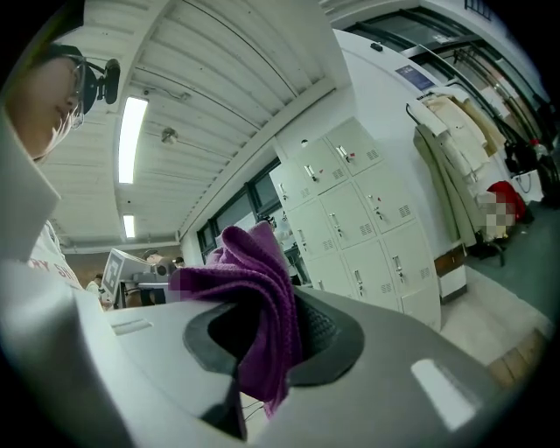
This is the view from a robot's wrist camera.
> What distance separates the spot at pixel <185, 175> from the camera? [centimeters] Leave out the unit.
204.6
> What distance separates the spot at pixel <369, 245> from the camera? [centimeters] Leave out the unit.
81.6
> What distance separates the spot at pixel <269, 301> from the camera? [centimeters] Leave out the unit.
8.2
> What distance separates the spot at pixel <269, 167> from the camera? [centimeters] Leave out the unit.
232.8
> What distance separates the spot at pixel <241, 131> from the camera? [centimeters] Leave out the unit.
177.5
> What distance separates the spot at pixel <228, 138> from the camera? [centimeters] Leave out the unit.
180.3
